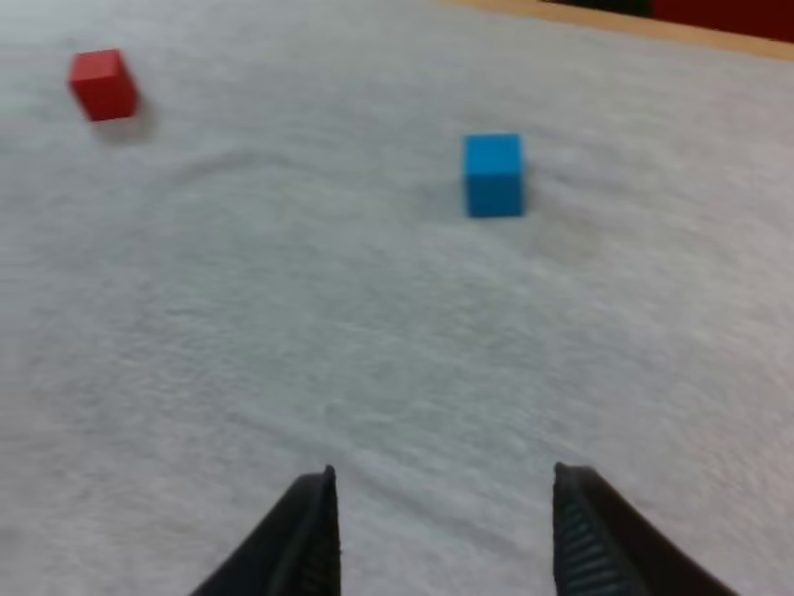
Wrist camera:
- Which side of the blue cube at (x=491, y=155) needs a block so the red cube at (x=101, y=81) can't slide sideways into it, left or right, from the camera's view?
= left
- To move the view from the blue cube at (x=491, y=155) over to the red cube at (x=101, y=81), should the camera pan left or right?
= left
